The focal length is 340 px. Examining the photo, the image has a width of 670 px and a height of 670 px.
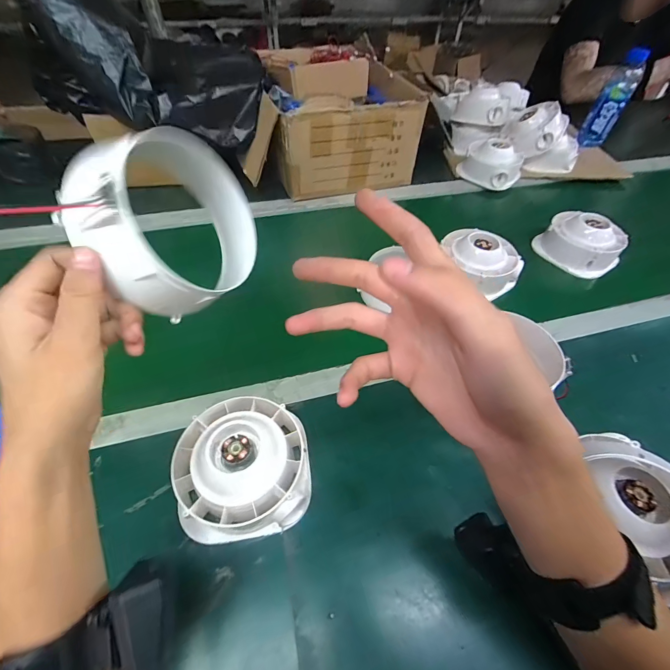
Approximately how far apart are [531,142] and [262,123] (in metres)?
0.605

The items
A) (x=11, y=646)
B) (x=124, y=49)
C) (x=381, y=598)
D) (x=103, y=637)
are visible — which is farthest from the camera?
(x=124, y=49)

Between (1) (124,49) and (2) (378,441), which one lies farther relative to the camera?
(1) (124,49)

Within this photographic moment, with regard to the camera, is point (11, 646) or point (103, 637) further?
point (103, 637)

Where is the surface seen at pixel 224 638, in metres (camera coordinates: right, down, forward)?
(-0.096, 0.263, 0.292)

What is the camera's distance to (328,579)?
324mm

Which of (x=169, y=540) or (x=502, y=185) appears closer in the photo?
(x=169, y=540)

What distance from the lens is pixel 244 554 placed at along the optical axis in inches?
12.89

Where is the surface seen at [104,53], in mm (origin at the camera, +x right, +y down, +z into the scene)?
(-351, -429, 512)

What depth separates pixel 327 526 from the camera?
13.92 inches

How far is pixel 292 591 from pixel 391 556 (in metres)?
0.102

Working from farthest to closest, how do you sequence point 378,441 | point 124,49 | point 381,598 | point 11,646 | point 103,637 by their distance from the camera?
point 124,49 → point 378,441 → point 381,598 → point 103,637 → point 11,646

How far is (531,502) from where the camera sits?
193 millimetres

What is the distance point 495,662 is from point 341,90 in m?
0.919

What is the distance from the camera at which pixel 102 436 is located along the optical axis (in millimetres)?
388

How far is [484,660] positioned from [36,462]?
1.237 feet

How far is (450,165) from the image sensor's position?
817 millimetres

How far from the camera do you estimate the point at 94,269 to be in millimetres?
209

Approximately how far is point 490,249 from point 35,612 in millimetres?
640

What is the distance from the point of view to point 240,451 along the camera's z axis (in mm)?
326

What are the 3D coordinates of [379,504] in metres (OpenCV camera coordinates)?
(0.049, 0.188, 0.372)

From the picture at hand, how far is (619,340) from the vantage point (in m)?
0.495

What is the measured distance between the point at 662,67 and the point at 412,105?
37.50 inches
